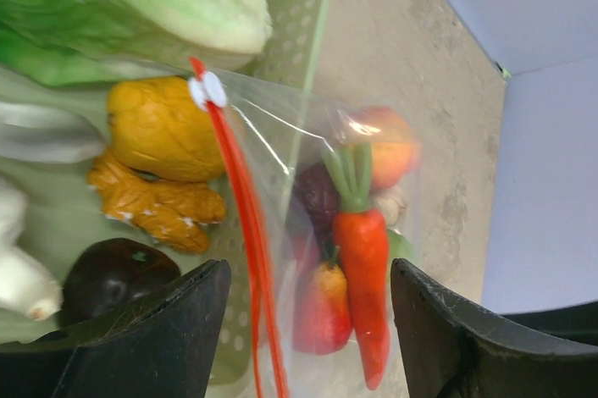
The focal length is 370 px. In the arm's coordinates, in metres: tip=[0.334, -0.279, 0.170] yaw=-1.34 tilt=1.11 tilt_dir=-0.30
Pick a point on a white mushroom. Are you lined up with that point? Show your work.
White mushroom: pixel (8, 281)
Spot straight below the gripper: (167, 247)
Error right in the image ≈ -0.085 m
Error up in the image ≈ -0.010 m
Image right, in the arm's axes = (cos(yaw), sin(yaw)) = (cos(-1.34), sin(-1.34)) = (0.229, -0.973)
Image up, in the arm's axes = (-sin(yaw), cos(yaw)) = (0.973, 0.229)
Move = error right · image right + error up · image up = -0.085 · (0.229, -0.973) + (-0.010) · (0.973, 0.229) = (-0.029, 0.080) m
Goal = tip + move = (0.334, -0.279) + (-0.029, 0.080) = (0.305, -0.199) m
Length of the move = √((-0.029)² + 0.080²) = 0.085 m
Lined up (within 0.02 m)? 0.085 ≥ 0.02, so no
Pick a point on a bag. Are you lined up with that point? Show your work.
Bag: pixel (323, 157)
Spot straight below the gripper: (167, 247)
Error right in the image ≈ 0.084 m
Error up in the image ≈ 0.064 m
Image right, in the arm's axes = (cos(yaw), sin(yaw)) = (cos(-1.34), sin(-1.34)) = (0.229, -0.973)
Image up, in the arm's axes = (-sin(yaw), cos(yaw)) = (0.973, 0.229)
Move = error right · image right + error up · image up = 0.084 · (0.229, -0.973) + 0.064 · (0.973, 0.229) = (0.082, -0.067) m
Goal = tip + move = (0.334, -0.279) + (0.082, -0.067) = (0.416, -0.346) m
Length of the move = √(0.082² + (-0.067)²) = 0.106 m
Lined up (within 0.02 m)? 0.106 ≥ 0.02, so no
